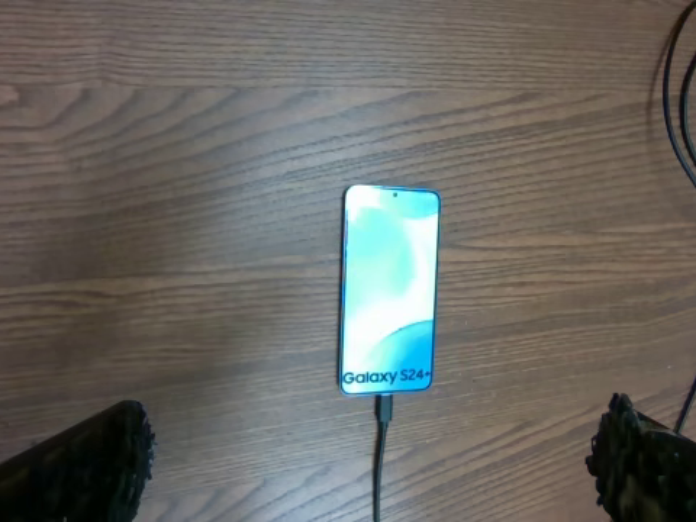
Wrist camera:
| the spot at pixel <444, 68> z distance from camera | 364 mm. |
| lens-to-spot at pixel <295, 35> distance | 337 mm. |
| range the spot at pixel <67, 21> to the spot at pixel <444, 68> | 257 mm. |
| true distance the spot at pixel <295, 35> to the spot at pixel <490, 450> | 367 mm. |
